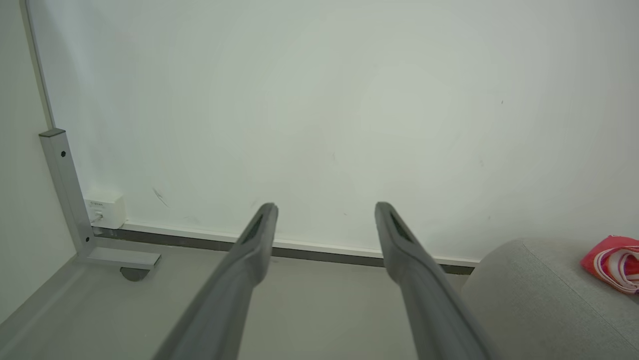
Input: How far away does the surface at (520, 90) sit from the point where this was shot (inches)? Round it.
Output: The surface at (520, 90) sits about 24 inches away.
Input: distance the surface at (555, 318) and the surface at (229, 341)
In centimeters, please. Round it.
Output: My estimate is 61 centimeters.
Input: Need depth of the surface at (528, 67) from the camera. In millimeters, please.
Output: About 576 millimeters.
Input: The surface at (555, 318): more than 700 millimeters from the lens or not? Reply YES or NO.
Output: NO.
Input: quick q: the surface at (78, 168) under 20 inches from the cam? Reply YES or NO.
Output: NO.
